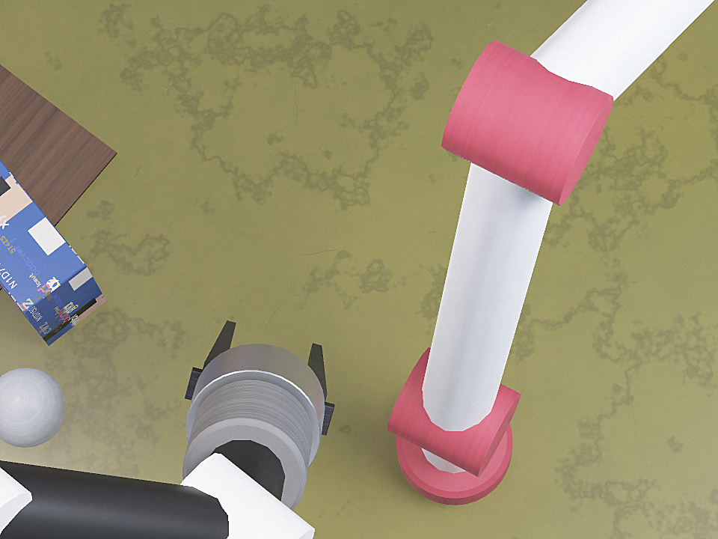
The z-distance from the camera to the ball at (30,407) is 1.52 m.
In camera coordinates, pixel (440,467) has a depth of 1.50 m.
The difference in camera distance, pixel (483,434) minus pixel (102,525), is 0.29 m.
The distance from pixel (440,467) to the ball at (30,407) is 0.29 m.
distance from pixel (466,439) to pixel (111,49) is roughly 0.45 m
